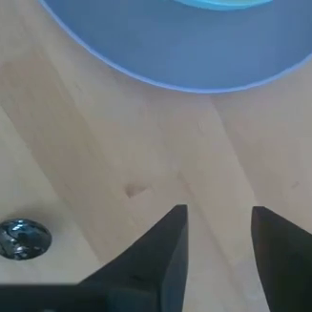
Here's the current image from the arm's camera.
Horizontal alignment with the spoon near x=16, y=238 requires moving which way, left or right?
Left
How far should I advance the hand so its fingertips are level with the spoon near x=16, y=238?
4.4 inches
